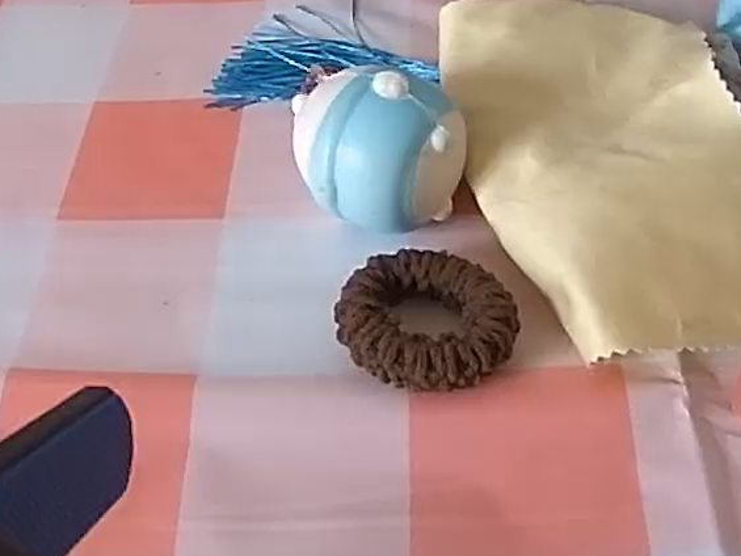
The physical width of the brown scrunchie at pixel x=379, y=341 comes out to 46 millimetres.
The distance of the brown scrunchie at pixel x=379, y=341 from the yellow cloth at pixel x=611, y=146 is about 85 millimetres.
